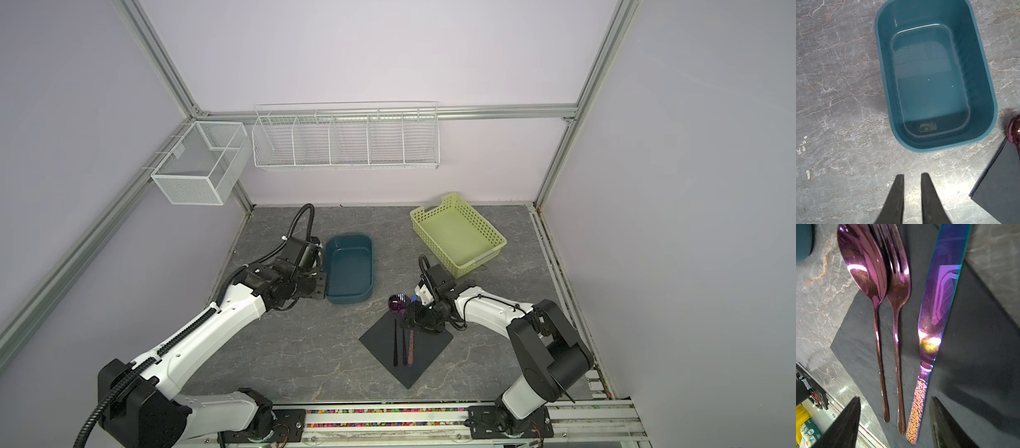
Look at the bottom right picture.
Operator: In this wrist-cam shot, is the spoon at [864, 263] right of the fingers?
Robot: No.
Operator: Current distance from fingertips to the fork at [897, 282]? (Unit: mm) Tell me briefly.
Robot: The straight-line distance between the gripper tips and the fork at [897, 282] is 84mm.
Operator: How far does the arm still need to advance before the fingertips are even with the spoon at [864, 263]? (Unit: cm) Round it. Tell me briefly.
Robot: The approach depth from the fingertips to the spoon at [864, 263] is about 4cm.
